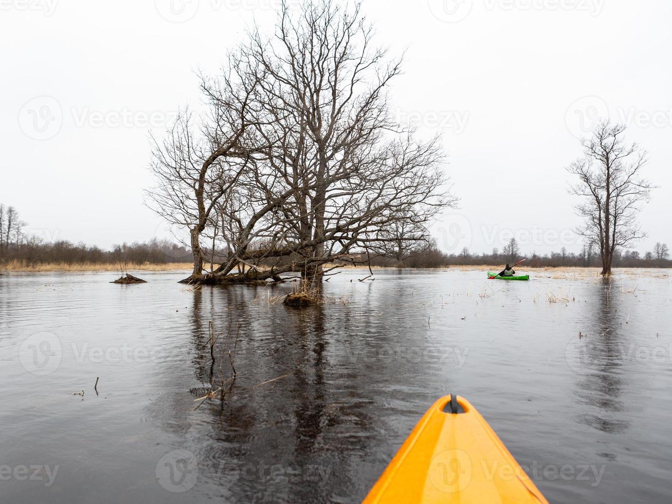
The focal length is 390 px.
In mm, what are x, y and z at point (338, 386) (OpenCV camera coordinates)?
(29, 1859, 5452)

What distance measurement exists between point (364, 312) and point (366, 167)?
20.8ft

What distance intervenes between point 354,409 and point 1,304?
52.5 feet

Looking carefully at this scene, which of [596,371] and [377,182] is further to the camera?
[377,182]

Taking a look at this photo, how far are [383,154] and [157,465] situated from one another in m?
16.0

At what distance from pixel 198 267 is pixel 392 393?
2041 cm

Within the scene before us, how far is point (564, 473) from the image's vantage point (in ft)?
10.5

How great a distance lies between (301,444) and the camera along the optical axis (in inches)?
148

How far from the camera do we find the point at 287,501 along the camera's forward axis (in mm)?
2905

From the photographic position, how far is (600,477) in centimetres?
315

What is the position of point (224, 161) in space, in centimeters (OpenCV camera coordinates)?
(-558, -453, 1991)

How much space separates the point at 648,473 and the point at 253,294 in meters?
17.8

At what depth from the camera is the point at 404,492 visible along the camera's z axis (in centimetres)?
221

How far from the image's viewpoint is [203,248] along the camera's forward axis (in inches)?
948

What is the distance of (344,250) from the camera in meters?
17.8

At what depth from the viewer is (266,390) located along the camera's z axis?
5296 mm

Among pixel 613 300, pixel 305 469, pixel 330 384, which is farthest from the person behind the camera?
pixel 613 300

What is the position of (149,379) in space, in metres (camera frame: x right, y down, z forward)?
(-2.74, 1.88, 5.90)

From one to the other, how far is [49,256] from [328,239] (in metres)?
46.7

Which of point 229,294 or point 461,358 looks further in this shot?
point 229,294

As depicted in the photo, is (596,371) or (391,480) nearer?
(391,480)

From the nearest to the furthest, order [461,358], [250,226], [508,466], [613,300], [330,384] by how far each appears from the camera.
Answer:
[508,466] < [330,384] < [461,358] < [613,300] < [250,226]

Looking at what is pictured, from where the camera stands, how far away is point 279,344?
8.21 meters
